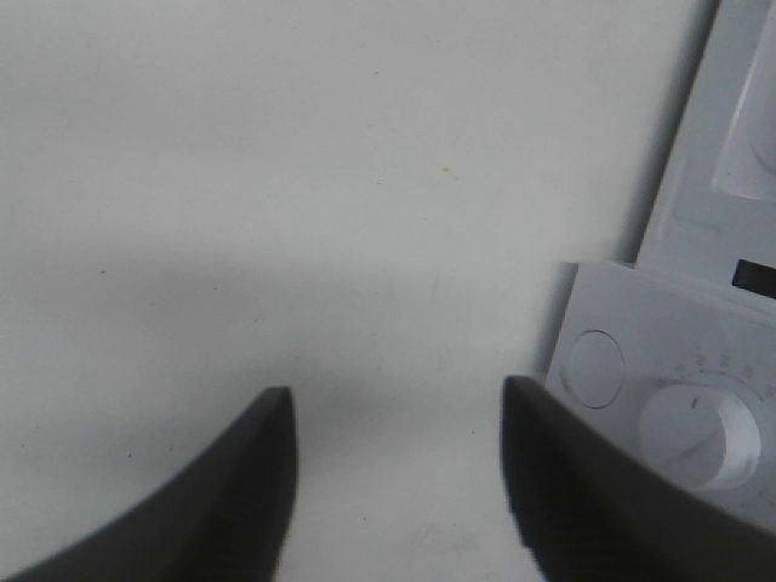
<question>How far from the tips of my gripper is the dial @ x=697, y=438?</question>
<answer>Roughly 0.142 metres.</answer>
